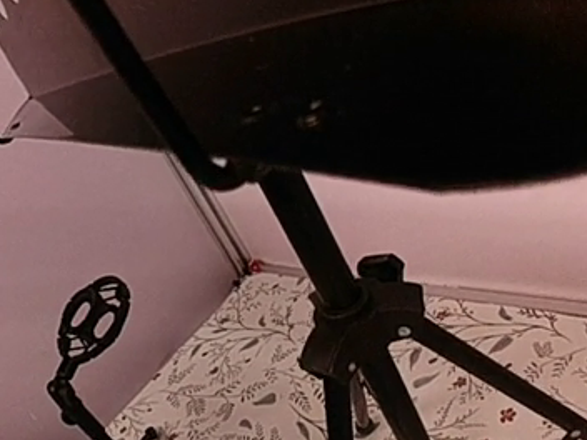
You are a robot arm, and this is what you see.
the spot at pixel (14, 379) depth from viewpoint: 716mm
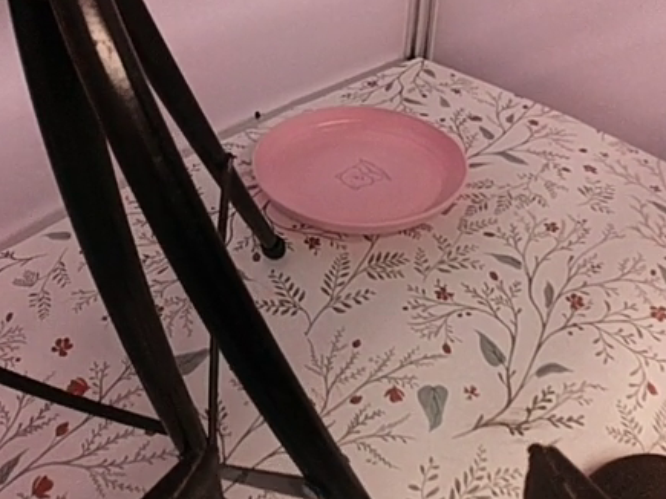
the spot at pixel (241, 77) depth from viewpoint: 562mm
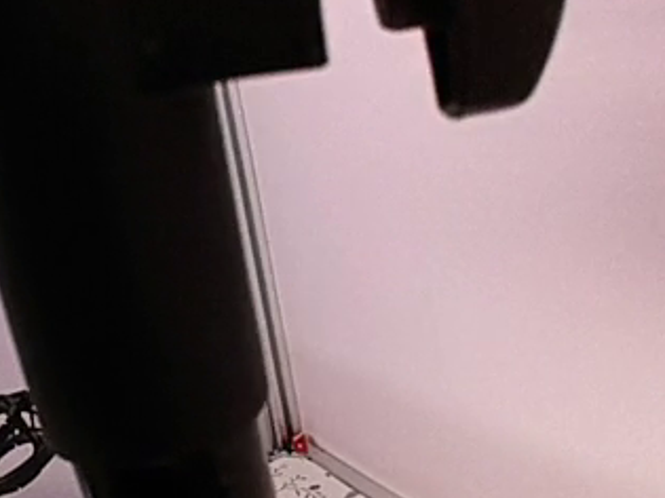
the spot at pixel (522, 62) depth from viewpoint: 49mm
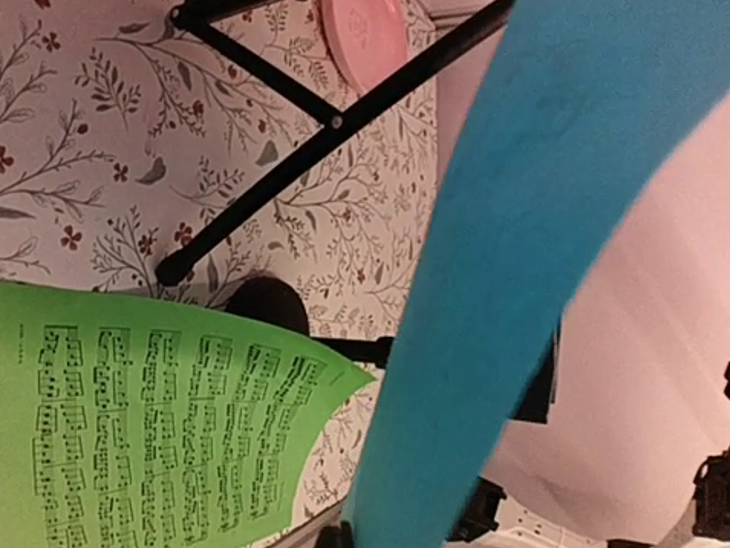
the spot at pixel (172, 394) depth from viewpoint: 336mm
